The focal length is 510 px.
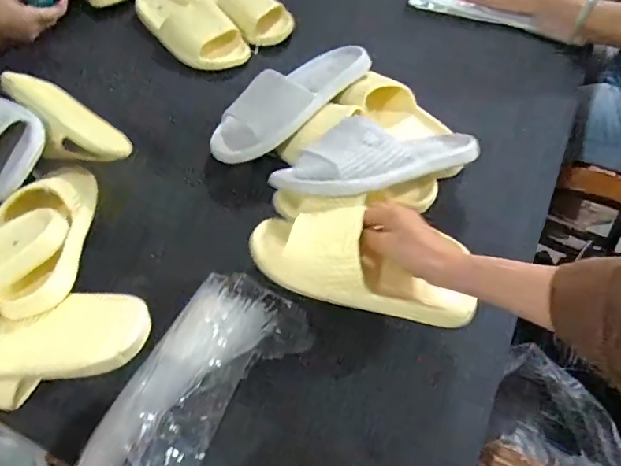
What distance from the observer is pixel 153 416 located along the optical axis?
19.97 inches

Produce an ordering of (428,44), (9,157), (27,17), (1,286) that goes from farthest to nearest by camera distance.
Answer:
1. (428,44)
2. (27,17)
3. (9,157)
4. (1,286)

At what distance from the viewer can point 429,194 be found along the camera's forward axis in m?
0.693

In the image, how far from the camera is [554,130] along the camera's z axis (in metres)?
1.117

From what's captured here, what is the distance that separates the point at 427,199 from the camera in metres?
0.694

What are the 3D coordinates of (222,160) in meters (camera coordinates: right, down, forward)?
(-0.120, -0.099, 0.701)

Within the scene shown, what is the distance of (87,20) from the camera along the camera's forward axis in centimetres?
93.8

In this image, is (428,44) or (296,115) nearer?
(296,115)

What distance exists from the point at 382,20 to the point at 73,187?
2.197ft

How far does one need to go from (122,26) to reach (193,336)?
0.646 meters

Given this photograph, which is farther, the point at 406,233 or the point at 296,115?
the point at 296,115

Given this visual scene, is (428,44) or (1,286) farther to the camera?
(428,44)

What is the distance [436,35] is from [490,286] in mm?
674

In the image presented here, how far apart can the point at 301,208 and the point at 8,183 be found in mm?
357

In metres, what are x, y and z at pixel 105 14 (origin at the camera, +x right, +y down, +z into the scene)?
(-0.377, -0.403, 0.948)

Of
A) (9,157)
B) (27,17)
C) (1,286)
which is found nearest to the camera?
(1,286)

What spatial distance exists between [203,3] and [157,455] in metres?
0.702

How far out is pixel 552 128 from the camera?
1.117 meters

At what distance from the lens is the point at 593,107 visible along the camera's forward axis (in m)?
1.062

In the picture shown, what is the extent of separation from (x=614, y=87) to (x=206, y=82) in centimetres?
79.5

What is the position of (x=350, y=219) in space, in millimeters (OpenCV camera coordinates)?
(43, -15, 561)

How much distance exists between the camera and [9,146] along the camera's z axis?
61.4cm

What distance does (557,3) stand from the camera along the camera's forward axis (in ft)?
3.069
